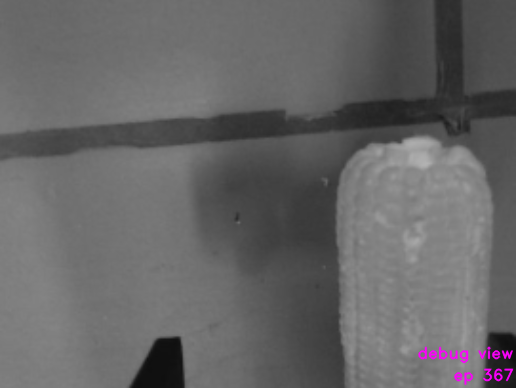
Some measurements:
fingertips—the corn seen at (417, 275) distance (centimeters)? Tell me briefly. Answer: approx 4.9 cm
